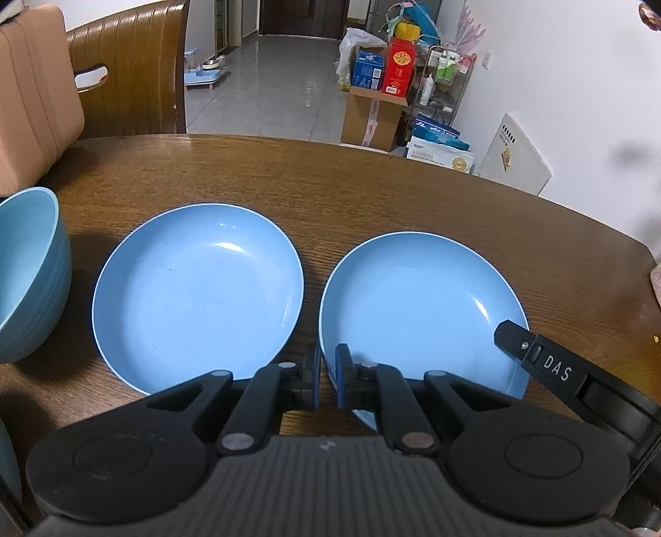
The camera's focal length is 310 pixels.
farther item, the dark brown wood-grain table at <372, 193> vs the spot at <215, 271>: The dark brown wood-grain table at <372, 193>.
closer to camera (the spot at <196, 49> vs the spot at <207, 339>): The spot at <207, 339>.
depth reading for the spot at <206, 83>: 2.001 m.
